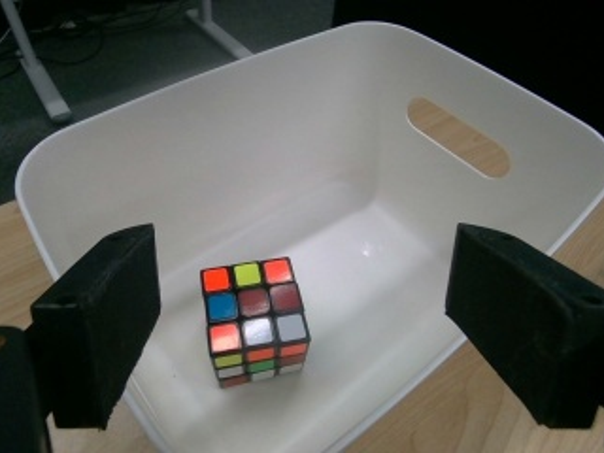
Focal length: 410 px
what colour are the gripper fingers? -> they're black.
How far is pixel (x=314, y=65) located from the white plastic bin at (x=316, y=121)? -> Pixel (x=314, y=65) and the white plastic bin at (x=316, y=121) are 0.048m apart.
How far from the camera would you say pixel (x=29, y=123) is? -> From the lens, pixel (x=29, y=123) is about 1.283m away.
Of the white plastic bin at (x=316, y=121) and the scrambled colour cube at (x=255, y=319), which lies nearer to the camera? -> Between the white plastic bin at (x=316, y=121) and the scrambled colour cube at (x=255, y=319), the one that comes first in depth is the scrambled colour cube.
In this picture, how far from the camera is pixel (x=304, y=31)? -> The distance from the camera to pixel (x=304, y=31) is 1.894m.
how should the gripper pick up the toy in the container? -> grip it gently by two opposite sides
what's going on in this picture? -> a scrambled puzzle cube sits inside an open plastic bin on a wooden surface, with two dark gripper fingers reaching in from either side.
